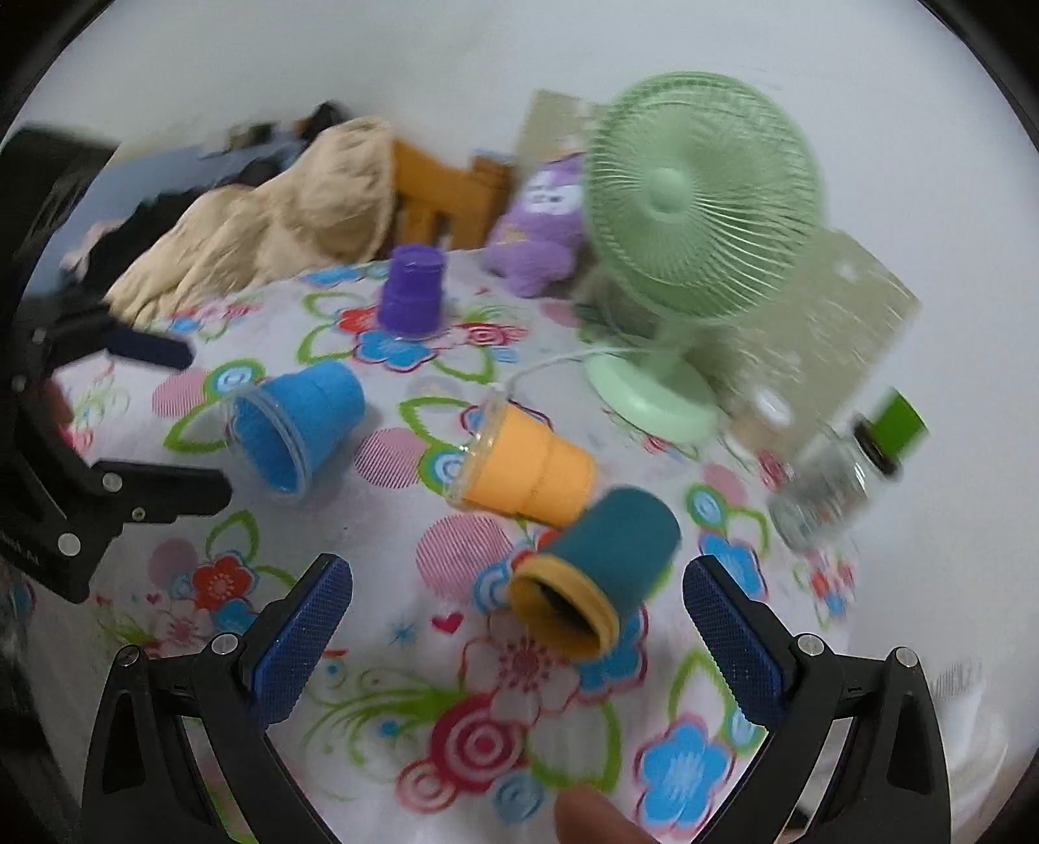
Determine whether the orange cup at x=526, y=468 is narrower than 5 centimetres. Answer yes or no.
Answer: No.
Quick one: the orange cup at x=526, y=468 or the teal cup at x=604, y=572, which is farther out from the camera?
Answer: The orange cup.
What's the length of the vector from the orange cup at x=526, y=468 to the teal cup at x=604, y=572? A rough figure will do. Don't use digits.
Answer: Seven centimetres.
